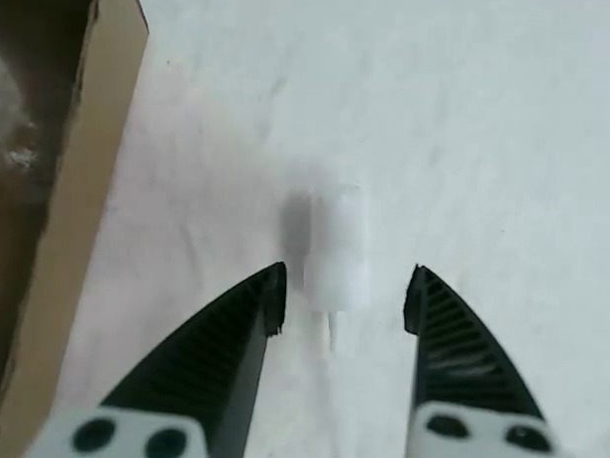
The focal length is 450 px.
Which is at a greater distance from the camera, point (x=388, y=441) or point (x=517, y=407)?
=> Point (x=388, y=441).
